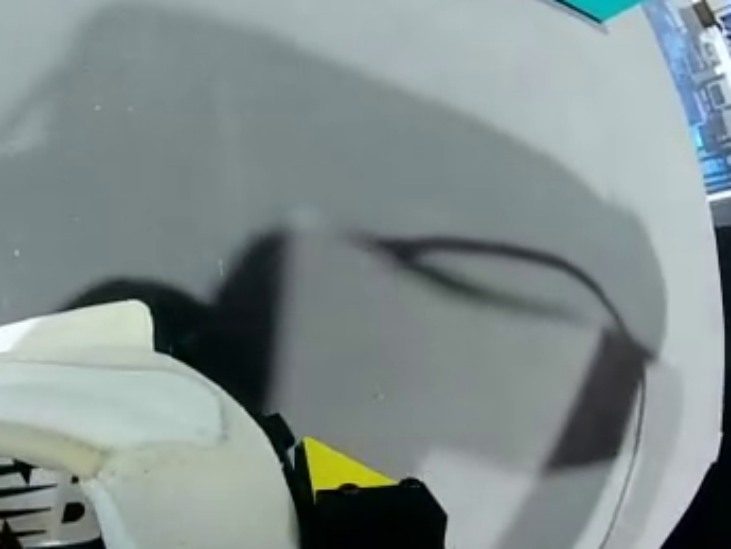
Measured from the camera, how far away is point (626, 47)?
1.389 feet

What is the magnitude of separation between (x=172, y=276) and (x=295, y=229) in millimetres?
54

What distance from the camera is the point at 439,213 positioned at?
223 millimetres

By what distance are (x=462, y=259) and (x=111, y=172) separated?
0.17 meters

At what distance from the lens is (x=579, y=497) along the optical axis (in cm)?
27.8

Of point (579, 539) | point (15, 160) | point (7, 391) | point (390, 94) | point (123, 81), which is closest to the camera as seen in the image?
point (7, 391)

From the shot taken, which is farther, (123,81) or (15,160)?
(123,81)

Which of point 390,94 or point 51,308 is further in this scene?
point 390,94

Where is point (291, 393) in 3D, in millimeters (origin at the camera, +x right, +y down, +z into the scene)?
(-29, 47, 174)

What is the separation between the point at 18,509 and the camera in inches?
3.15

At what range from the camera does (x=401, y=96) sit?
0.22m

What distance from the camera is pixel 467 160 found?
0.24 m

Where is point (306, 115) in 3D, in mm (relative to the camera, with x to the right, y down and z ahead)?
(-24, -71, 190)

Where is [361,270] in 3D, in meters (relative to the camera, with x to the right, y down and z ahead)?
(-0.002, -0.002, 0.196)

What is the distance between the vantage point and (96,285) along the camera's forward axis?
0.14m

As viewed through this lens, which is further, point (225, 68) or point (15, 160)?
point (225, 68)

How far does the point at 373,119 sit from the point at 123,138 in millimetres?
116

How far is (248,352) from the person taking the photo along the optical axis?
166mm

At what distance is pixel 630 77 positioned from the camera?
16.04 inches

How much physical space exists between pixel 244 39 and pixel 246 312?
0.402 ft

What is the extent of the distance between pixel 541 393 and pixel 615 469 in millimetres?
147

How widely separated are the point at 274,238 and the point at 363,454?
0.10 metres

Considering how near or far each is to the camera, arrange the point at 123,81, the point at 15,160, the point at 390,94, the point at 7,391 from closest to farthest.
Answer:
the point at 7,391
the point at 15,160
the point at 123,81
the point at 390,94
